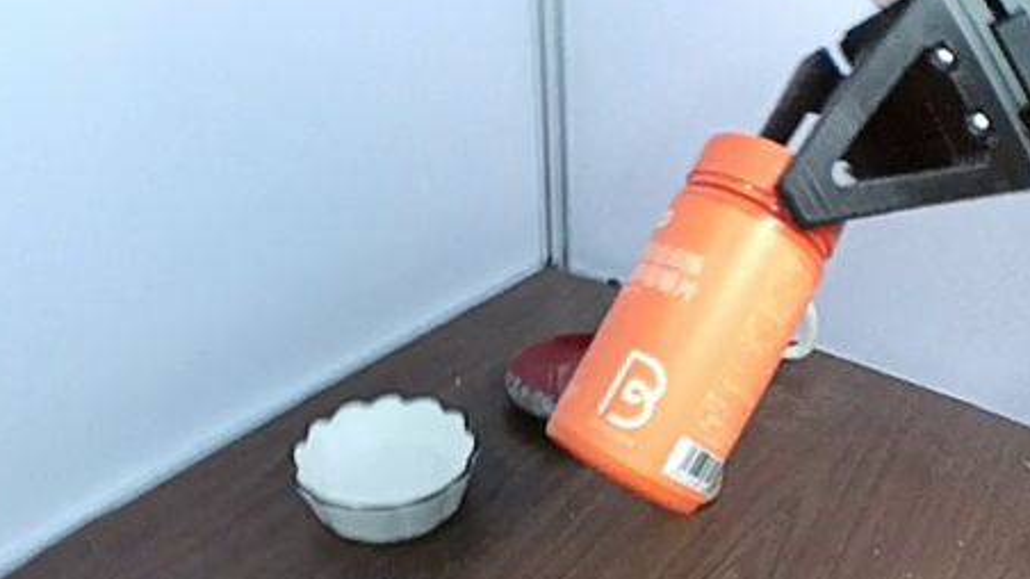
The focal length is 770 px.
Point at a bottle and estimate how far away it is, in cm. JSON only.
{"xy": [680, 365], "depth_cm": 21.0}
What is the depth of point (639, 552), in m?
0.516
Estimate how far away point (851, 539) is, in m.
0.506
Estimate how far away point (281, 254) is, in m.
0.687
